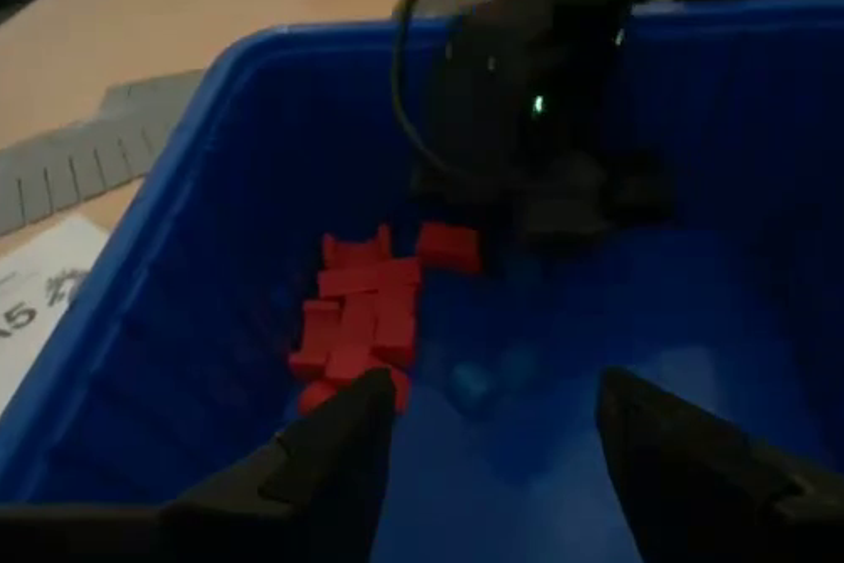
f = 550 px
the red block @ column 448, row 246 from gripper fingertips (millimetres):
365
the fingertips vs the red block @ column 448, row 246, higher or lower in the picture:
lower
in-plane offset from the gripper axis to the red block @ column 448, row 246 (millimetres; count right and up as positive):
-13, -65
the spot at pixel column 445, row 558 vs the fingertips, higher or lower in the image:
lower
